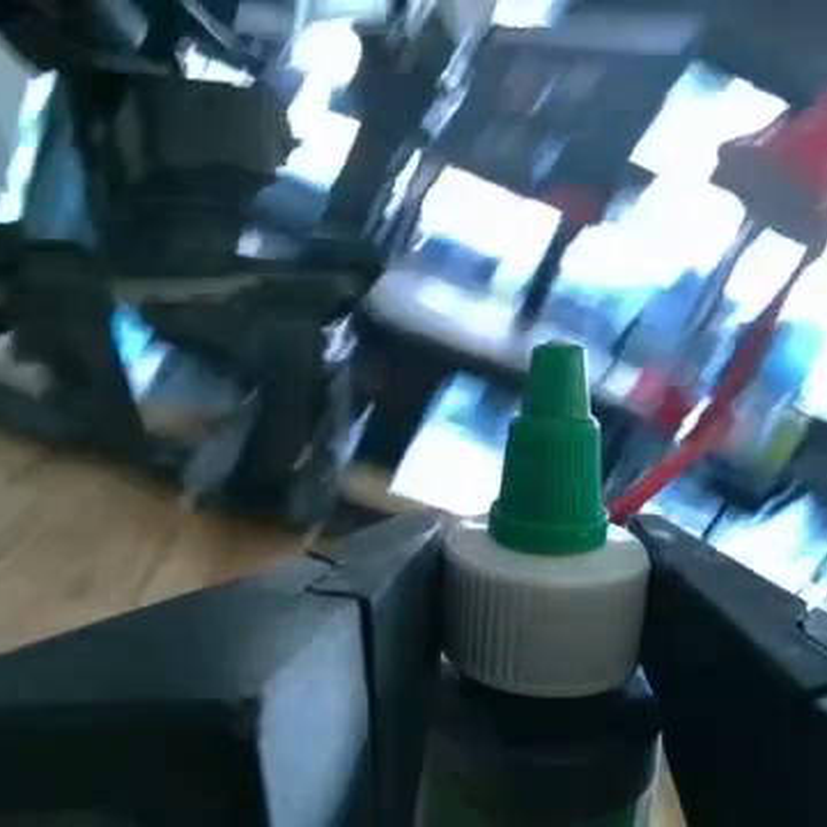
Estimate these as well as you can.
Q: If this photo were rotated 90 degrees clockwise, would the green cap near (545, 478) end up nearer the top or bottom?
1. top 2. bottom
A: 2. bottom
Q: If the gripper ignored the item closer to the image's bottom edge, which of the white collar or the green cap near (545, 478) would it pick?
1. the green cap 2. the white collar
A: 1. the green cap
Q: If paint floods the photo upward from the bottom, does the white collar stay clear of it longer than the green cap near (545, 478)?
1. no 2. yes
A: 1. no
